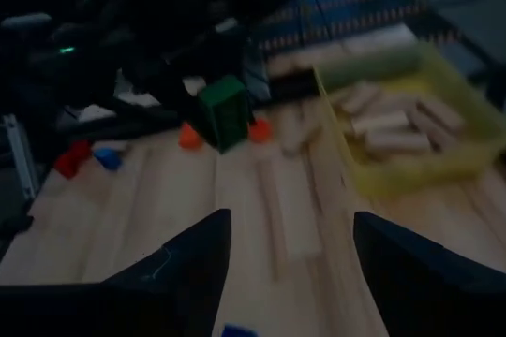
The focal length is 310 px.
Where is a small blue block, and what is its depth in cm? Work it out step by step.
Position in the image: (107, 155)
Endpoints: (99, 148), (118, 167)
Size in pixels = sqrt((118 - 99)^2 + (167 - 148)^2) = 27 px
Real size: about 4.4 cm
Depth = focal length * real size / size in pixels = 310 * 4.4 / 27 = 50.5 cm
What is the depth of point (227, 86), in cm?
24.1
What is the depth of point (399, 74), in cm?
54.1
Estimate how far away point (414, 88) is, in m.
0.52
